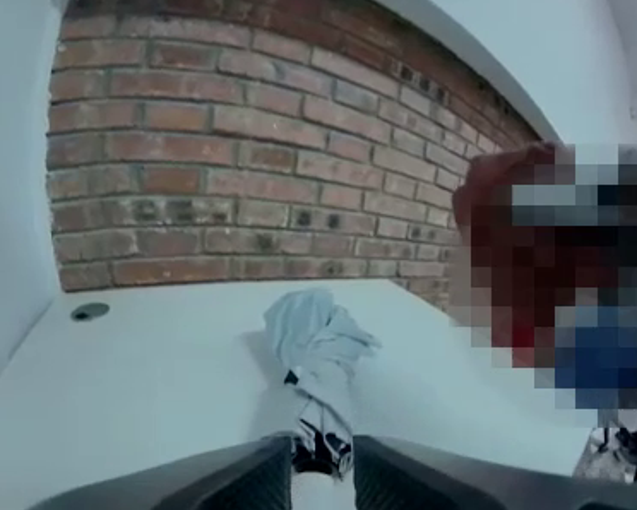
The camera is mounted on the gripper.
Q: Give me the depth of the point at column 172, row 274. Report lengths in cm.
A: 50.4 centimeters.
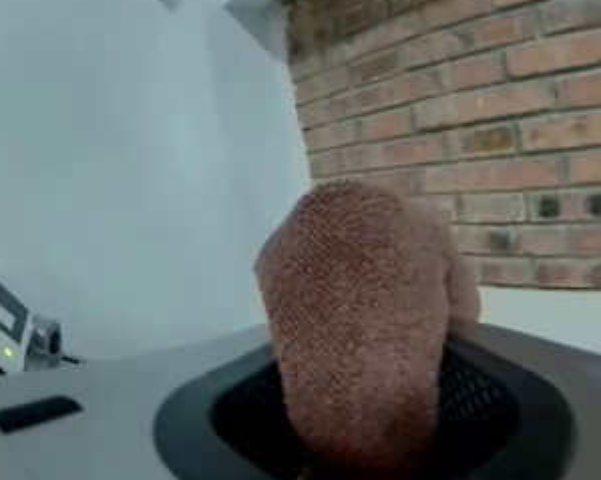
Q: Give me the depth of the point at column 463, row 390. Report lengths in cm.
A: 7.0 centimeters.
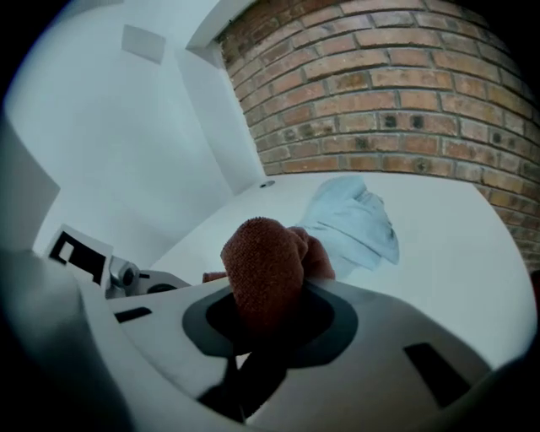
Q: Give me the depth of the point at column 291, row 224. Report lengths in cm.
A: 27.2 centimeters.
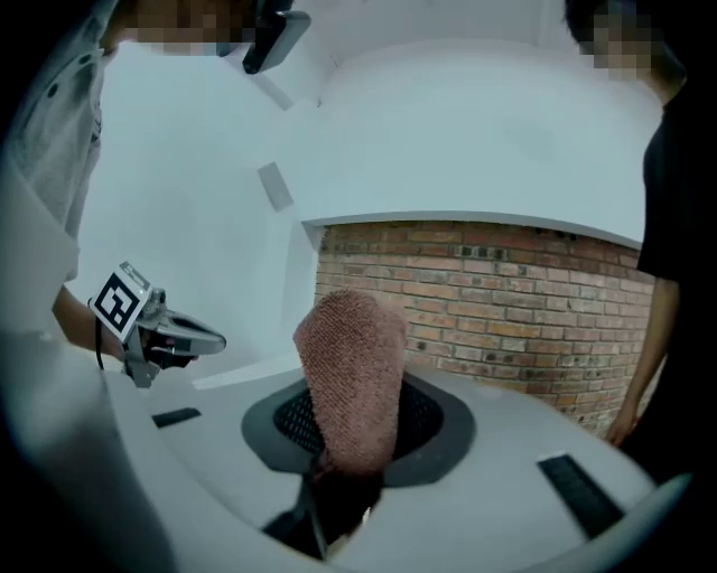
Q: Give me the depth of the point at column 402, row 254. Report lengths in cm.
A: 75.4 centimeters.
